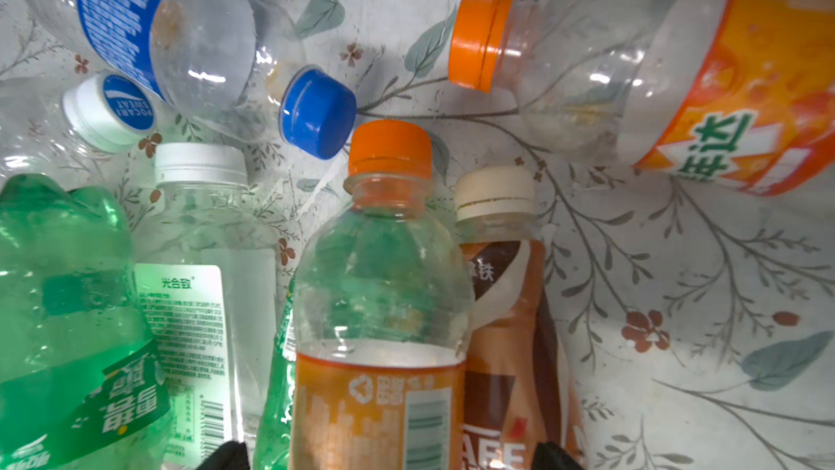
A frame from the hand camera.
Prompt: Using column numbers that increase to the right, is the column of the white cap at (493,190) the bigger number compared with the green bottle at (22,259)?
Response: Yes.

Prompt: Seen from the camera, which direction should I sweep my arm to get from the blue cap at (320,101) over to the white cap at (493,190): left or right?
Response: Right.

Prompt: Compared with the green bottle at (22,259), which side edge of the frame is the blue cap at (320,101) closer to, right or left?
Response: Right.

